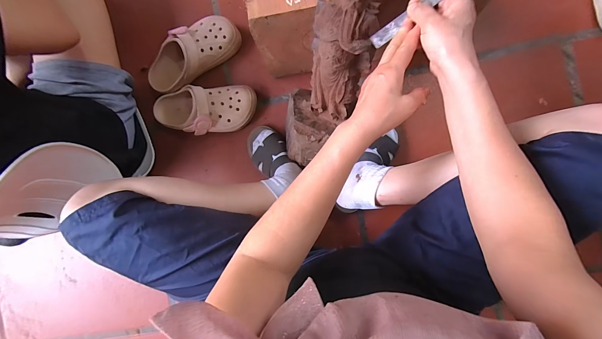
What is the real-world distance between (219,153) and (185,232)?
0.324m

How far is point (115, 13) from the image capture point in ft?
2.367

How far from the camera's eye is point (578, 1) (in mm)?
599

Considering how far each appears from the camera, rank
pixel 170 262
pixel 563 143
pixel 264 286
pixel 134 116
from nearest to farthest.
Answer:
pixel 264 286
pixel 563 143
pixel 170 262
pixel 134 116

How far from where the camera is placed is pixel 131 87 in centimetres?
68.0

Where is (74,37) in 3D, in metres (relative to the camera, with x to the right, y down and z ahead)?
(-0.398, -0.232, 0.476)

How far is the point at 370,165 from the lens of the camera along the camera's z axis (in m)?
0.545

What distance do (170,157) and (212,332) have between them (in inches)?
23.31

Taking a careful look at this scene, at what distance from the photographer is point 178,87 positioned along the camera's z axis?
0.661m

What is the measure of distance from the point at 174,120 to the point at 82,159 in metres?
0.228

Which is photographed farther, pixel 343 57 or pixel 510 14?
pixel 510 14

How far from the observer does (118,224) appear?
1.264 feet

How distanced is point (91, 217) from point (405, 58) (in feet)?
1.586

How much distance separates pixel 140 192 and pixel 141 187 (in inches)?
0.46

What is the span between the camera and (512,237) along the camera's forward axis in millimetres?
282

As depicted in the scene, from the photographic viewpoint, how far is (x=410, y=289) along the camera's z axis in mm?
370

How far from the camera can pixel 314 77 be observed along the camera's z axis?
1.575 feet

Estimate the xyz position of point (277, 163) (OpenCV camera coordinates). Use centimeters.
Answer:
(-5.2, -1.3, 59.2)

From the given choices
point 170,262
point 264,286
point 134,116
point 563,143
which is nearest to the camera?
point 264,286

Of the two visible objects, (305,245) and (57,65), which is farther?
(57,65)

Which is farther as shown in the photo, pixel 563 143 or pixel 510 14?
pixel 510 14

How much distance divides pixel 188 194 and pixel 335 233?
1.156 ft

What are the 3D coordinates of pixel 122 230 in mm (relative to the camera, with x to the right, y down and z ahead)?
(-256, 87, 389)
